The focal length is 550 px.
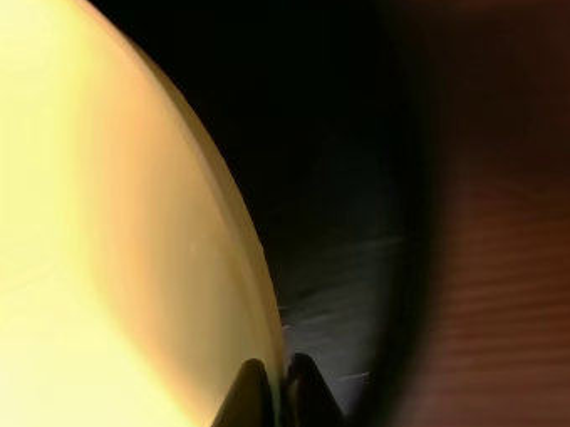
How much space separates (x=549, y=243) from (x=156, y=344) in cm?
15.2

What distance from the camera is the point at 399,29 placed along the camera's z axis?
8.16 inches

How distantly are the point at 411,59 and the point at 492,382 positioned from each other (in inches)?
4.96

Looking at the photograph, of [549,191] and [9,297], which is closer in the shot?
[9,297]

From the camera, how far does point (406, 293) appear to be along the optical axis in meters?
0.208

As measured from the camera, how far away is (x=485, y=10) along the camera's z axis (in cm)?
20.7

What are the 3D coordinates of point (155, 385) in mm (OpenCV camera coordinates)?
(-31, 41, 129)

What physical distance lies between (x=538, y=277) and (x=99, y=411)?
0.160 meters

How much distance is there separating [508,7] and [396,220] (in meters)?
0.091

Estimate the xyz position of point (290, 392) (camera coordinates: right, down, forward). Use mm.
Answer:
(1, 26, 79)

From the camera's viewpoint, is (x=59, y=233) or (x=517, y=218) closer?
(x=59, y=233)

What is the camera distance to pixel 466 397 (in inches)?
8.25

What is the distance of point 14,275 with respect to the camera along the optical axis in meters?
0.140

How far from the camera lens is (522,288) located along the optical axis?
0.207 metres

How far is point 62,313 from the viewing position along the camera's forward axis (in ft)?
0.450

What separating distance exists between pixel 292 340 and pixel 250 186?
62 mm

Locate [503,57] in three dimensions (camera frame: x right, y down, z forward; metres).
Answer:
(0.082, -0.059, 0.207)

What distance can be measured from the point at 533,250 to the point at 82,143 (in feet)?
0.540

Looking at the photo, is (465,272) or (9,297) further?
(465,272)

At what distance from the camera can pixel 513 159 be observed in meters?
0.207

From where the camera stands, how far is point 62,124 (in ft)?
0.427
